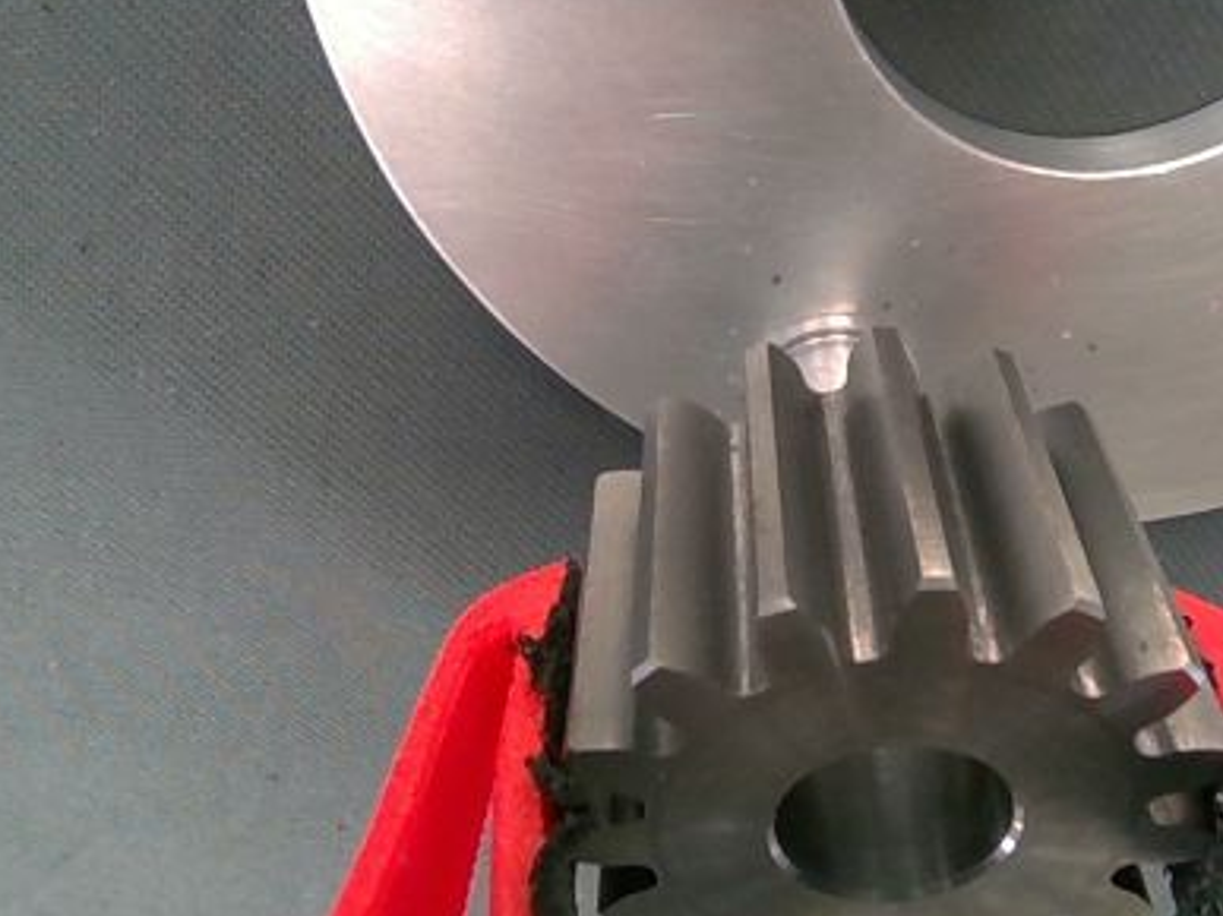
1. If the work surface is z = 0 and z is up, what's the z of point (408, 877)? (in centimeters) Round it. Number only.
7
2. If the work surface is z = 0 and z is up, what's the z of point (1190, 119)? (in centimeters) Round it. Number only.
0
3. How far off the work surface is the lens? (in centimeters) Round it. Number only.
11
